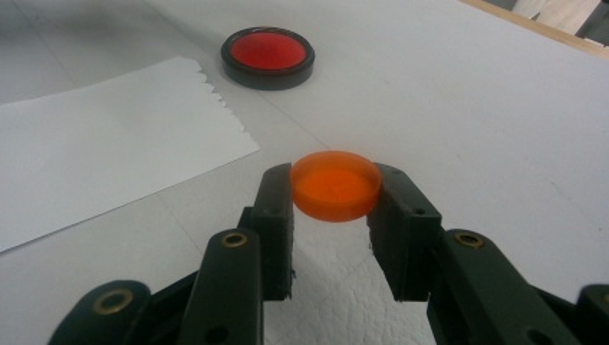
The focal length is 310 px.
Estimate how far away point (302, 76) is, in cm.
22.2
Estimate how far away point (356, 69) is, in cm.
24.6
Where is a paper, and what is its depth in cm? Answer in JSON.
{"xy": [104, 141], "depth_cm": 17.4}
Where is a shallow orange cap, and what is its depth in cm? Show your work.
Position in the image: (335, 177)
Opposite edges: (292, 186), (379, 186)
Size in the image = 379 - 292 = 87 px
True size ~ 2.3 cm
Depth = focal length * true size / size in the image = 310 * 2.3 / 87 = 8.2 cm
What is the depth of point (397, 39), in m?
0.286
